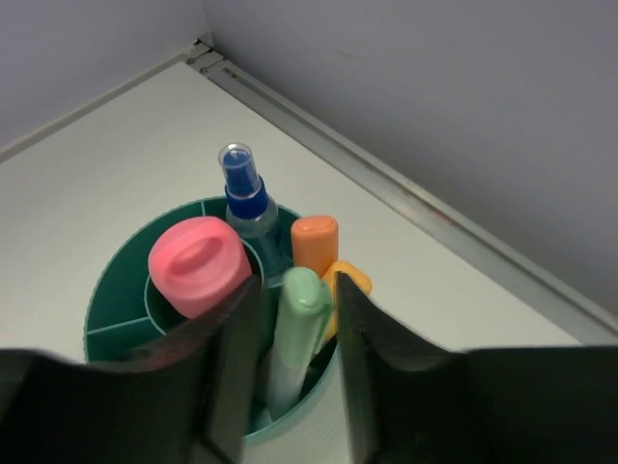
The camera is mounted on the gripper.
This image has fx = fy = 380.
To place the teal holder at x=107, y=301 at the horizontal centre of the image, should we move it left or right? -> Right.
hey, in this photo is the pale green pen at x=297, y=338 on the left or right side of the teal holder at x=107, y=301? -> Right.
